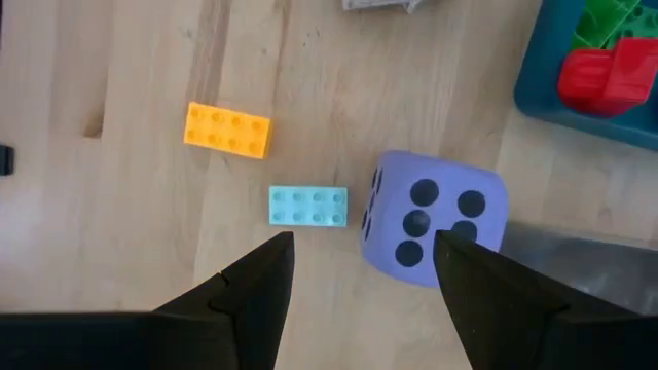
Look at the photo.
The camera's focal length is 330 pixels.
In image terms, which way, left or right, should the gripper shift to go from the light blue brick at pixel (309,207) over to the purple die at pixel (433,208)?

right

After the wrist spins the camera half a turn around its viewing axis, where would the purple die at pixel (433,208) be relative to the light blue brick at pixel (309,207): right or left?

left

